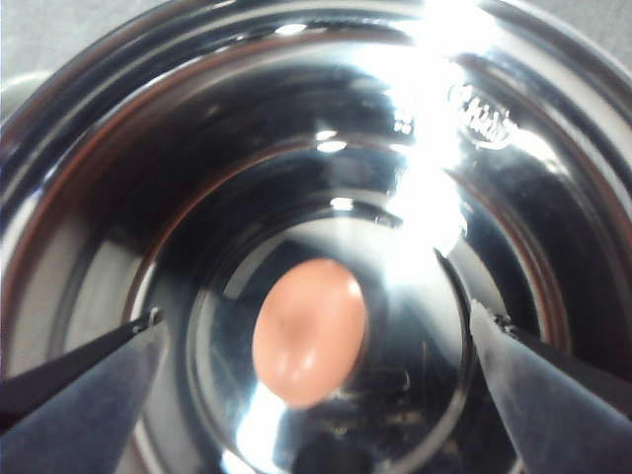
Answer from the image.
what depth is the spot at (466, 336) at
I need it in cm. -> 19.1 cm
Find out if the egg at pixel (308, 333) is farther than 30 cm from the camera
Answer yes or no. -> No
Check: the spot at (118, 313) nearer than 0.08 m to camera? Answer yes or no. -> No
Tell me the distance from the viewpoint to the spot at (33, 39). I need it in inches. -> 13.9 in
